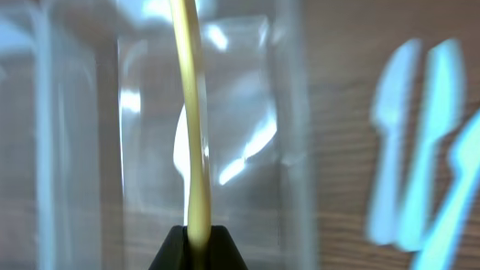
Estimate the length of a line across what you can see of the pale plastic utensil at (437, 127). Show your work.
Real size: about 18.0 cm
Endpoints: (415, 249), (453, 40)
Apparent size = sqrt((453 - 415)^2 + (249 - 40)^2) = 212 px
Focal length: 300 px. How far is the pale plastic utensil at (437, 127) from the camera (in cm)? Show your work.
Distance from the camera = focal length * real size / apparent size = 300 * 18.0 / 212 = 25.5 cm
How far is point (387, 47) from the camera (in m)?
0.260
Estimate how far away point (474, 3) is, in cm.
24.6
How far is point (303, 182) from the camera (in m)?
0.270
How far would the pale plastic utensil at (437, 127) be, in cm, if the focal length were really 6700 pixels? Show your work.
Distance from the camera = focal length * real size / apparent size = 6700 * 18.0 / 212 = 568.9 cm
